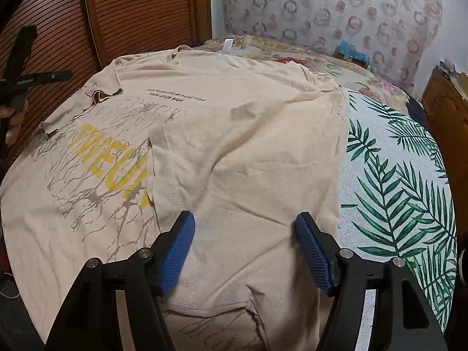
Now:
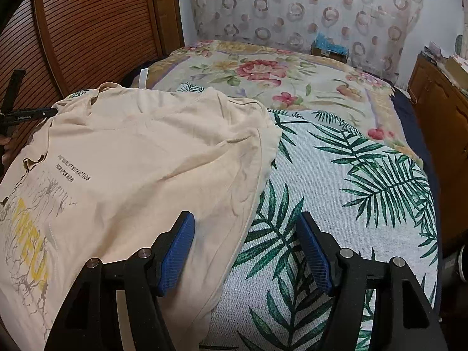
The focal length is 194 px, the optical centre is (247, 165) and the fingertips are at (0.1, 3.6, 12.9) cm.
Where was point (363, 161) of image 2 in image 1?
[395, 120]
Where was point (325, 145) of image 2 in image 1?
[372, 107]
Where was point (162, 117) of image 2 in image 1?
[261, 73]
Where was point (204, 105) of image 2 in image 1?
[291, 70]
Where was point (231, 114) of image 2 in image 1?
[313, 79]
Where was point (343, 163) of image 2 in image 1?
[384, 118]
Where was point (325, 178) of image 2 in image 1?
[377, 122]
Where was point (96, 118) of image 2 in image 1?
[185, 67]
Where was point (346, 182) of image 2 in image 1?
[387, 127]
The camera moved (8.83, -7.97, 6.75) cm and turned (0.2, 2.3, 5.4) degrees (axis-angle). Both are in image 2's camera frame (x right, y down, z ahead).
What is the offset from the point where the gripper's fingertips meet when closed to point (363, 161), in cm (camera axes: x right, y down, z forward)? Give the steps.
Same point in image 1: (395, 120)
Lens distortion: too large to triangulate
Depth: about 15.2 cm
Right of the camera: about 10.5 cm
Down from the camera: about -0.4 cm
From the fingertips = (right, down, depth) - fingertips = (10.5, -0.4, 15.2) - (0.1, 3.6, 12.9) = (10.4, -4.0, 2.3) cm
Would closing now pinch that exact spot? no
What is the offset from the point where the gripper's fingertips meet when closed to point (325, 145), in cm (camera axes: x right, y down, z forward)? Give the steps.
Same point in image 1: (372, 107)
Lens distortion: too large to triangulate
Depth: about 16.4 cm
Right of the camera: about 7.0 cm
Down from the camera: about -1.9 cm
From the fingertips = (right, down, depth) - fingertips = (7.0, -1.9, 16.4) - (0.1, 3.6, 12.9) = (6.9, -5.5, 3.5) cm
Would closing now pinch that exact spot? no
